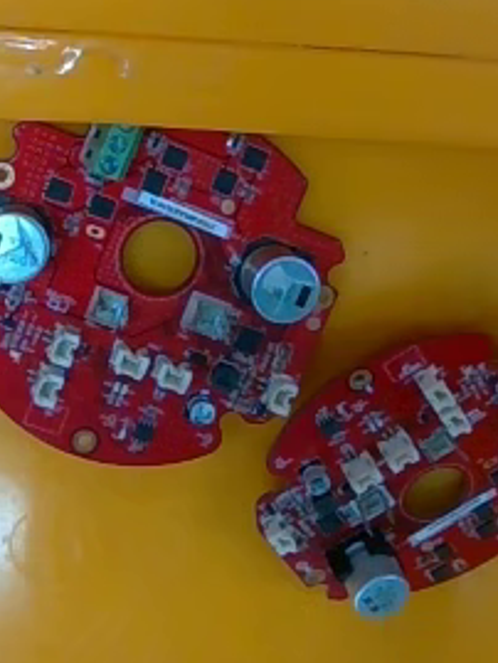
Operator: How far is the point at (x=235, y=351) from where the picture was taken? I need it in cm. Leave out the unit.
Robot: 24.2
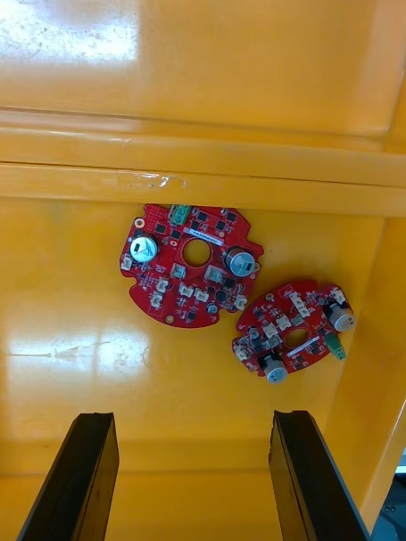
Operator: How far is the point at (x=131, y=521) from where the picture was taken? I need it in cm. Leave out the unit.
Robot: 28.6
